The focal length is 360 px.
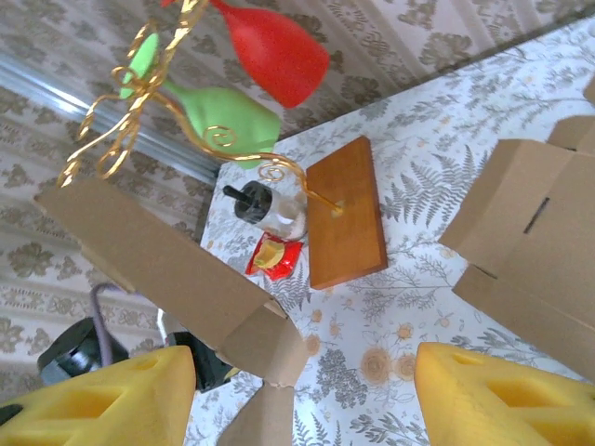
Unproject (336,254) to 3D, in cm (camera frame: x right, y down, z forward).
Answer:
(5.0, 4.4, 50.7)

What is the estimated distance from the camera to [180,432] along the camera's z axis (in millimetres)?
85

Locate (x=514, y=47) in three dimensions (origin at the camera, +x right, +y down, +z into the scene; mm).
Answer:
(262, -214, 438)

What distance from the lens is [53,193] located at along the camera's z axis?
196 millimetres

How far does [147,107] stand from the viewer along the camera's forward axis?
2.437 ft

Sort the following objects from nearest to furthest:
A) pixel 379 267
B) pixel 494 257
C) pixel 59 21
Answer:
pixel 494 257 < pixel 379 267 < pixel 59 21

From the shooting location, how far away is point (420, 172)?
1.555 feet

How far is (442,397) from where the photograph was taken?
0.254 ft

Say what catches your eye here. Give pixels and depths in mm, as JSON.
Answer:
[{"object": "red packet", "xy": [271, 255], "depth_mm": 583}, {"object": "bottle", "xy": [265, 208], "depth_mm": 532}]

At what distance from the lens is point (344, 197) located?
53.3 centimetres

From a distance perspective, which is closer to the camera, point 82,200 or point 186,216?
point 82,200

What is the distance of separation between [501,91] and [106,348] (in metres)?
0.53

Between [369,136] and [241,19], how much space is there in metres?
0.27

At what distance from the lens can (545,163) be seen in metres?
0.35

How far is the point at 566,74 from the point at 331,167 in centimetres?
31.2

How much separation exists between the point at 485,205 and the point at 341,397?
0.920 ft

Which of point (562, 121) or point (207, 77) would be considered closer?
point (562, 121)

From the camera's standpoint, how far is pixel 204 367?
0.38 m
